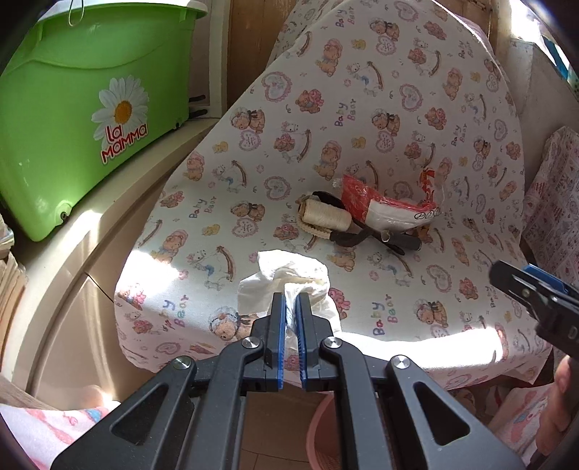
Looking at this photo, what's the depth of the surface at (453, 272)?
Answer: It's 19.9 cm away.
If you measured straight from the surface at (453, 272) to the surface at (433, 189) with a ruler, what would you get?
Answer: Around 10.1 cm, point to point.
camera to the surface at (184, 277) distance pls
Answer: 17.3 cm.
Estimate how far from the lens the surface at (433, 189) is.
Answer: Around 22.1 cm.
closer one? the surface at (413, 211) / the surface at (213, 213)
Answer: The surface at (413, 211) is closer.
Looking at this photo, is the surface at (257, 231) or the surface at (198, 102) farther from where the picture was taken?
Answer: Looks like the surface at (198, 102).
